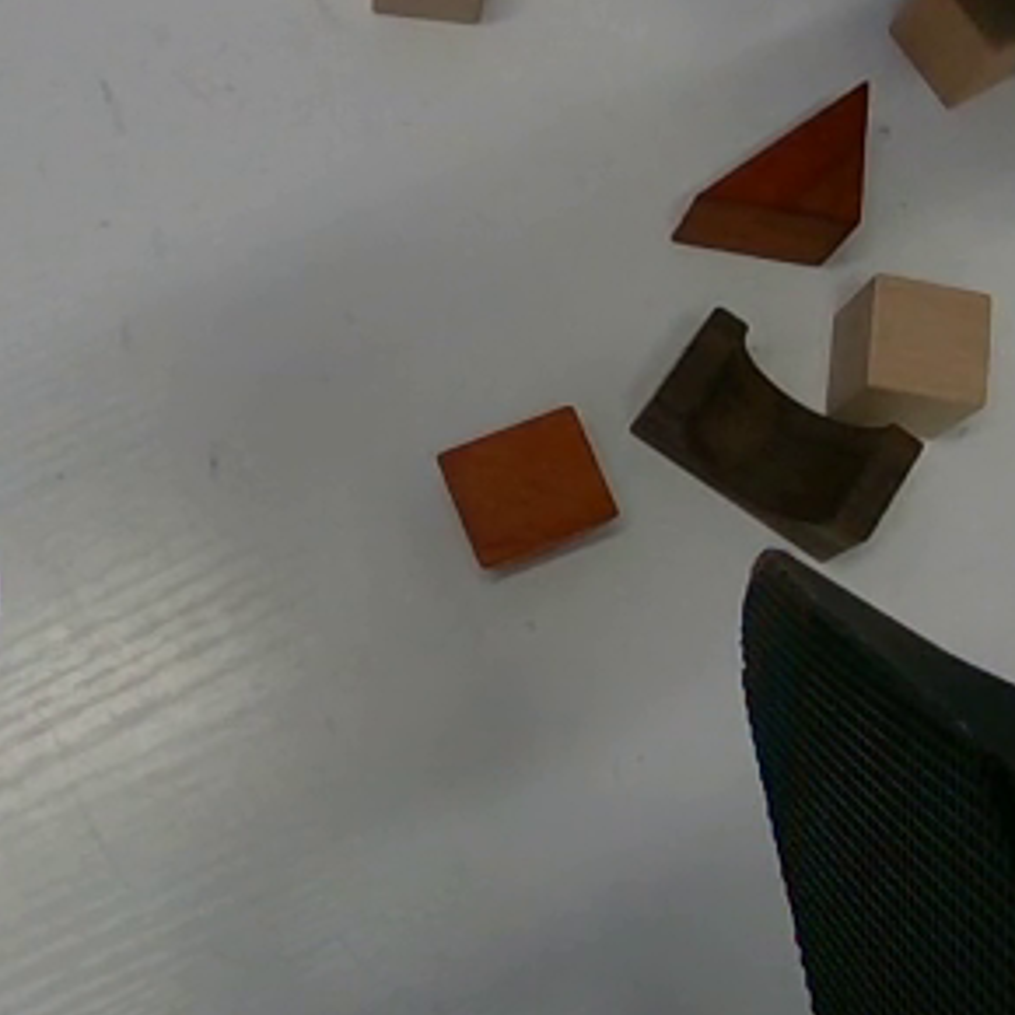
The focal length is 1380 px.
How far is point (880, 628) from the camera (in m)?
0.117
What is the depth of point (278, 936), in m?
0.312
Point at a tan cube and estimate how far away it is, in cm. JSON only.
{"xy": [911, 351], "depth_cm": 33.2}
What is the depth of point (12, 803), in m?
0.316
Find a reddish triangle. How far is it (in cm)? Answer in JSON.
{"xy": [785, 208], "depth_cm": 34.1}
